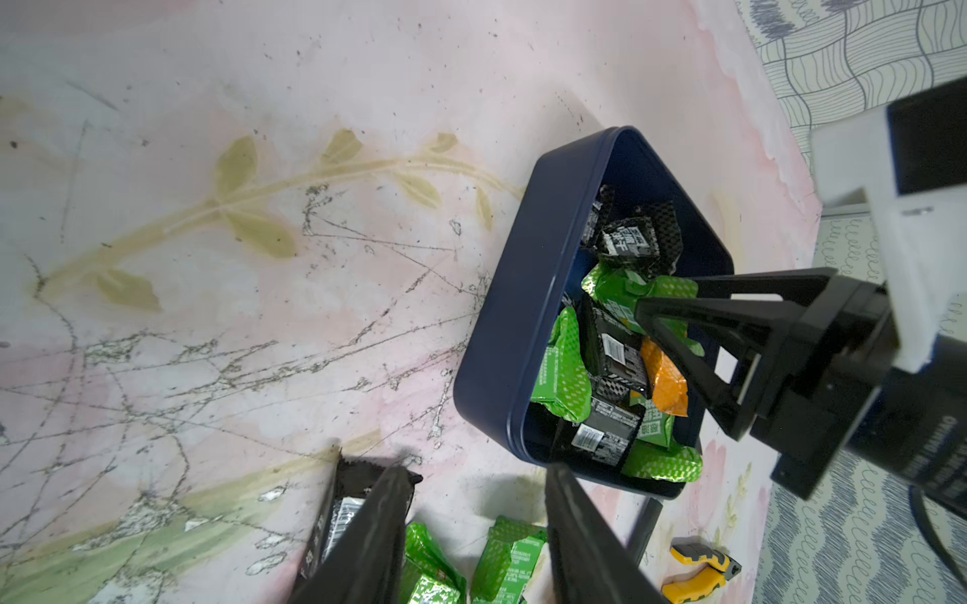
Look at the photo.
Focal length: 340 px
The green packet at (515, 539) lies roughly 156 millimeters from the fingertips.
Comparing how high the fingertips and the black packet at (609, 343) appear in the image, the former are lower.
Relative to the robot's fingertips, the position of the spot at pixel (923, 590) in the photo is lower.
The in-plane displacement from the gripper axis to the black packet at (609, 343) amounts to 92 millimeters right and 46 millimeters down.
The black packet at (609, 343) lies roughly 167 millimeters from the fingertips.
